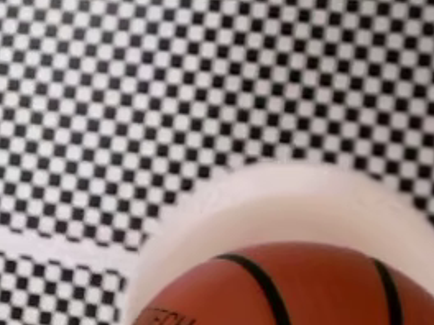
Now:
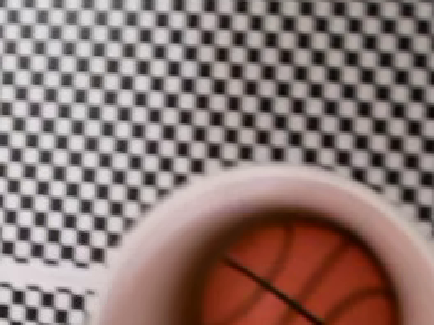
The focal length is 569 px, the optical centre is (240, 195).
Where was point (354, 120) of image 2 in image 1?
[372, 128]
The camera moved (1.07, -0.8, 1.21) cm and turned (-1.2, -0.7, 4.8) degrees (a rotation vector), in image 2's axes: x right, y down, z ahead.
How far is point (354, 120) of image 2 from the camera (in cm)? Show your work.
In image 1: (372, 128)
Lens distortion: small
Without the rotation = (372, 128) rotated by (1.2, 0.7, -4.8) degrees = (373, 105)
Parallax in x = 373 − 354 = 19 px
Pixels from centre = 373 − 240 = 133 px
Depth = (focal length × move right − pixels from centre × move ahead) ÷ parallax = (569 × 1.07 − 133 × 1.21) ÷ 19 = (608.83 − 160.93) ÷ 19 = 447.9 ÷ 19 = 23.6 cm
